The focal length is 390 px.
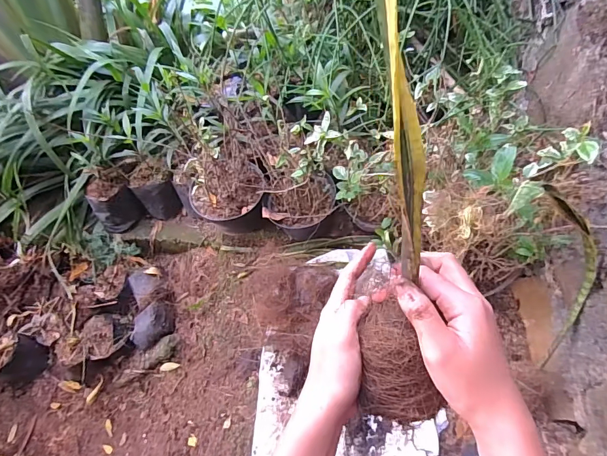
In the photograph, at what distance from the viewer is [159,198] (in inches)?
42.94

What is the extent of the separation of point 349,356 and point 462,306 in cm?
8.9

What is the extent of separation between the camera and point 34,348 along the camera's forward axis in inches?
45.63

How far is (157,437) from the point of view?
3.285ft

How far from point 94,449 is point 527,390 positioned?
106.8cm

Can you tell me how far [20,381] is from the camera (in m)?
1.152

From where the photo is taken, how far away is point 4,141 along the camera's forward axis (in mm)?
1061

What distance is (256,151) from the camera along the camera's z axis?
0.935 meters

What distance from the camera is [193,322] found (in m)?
1.061

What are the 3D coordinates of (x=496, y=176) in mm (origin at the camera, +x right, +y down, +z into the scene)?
(255, -68, 521)

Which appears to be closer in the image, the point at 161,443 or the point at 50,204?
the point at 161,443

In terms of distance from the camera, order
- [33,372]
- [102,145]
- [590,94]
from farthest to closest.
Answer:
[33,372]
[102,145]
[590,94]

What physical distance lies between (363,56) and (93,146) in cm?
73.2

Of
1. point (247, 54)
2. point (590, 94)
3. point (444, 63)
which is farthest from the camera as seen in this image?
point (247, 54)

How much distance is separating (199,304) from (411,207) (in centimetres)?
90.9

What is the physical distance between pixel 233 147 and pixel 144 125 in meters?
0.301

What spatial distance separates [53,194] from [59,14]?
53.9 cm

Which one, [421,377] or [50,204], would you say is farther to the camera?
[50,204]

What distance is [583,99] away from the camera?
1.984 ft

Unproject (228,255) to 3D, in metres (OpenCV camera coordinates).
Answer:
(-0.204, 0.074, 1.071)

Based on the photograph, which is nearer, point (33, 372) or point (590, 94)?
point (590, 94)

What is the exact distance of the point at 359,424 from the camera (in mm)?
776

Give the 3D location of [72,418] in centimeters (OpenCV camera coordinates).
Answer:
(-64.8, 53.6, 110.7)
